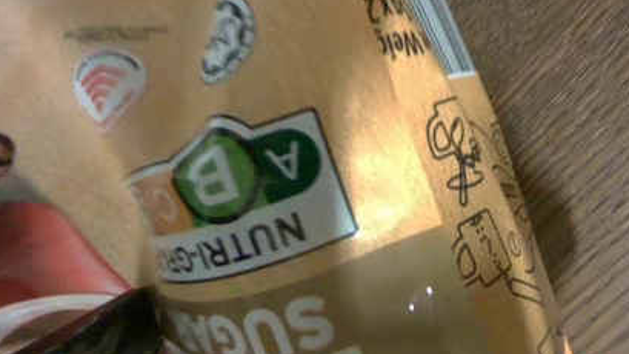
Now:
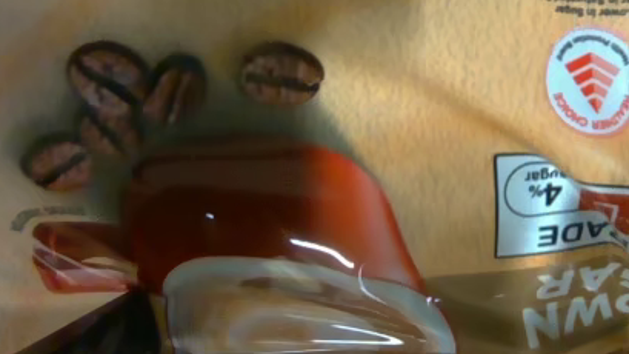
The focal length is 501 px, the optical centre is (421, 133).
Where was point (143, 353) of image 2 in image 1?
on the gripper
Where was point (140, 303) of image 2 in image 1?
on the gripper
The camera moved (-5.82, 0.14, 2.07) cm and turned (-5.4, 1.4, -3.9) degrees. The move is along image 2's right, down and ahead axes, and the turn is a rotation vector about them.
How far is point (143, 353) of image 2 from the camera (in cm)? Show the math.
In image 1: it moves with the camera, so can't triangulate
Depth by eye ≈ 8.7 cm
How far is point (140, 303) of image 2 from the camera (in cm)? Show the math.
In image 1: it moves with the camera, so can't triangulate
Depth by eye ≈ 8.7 cm
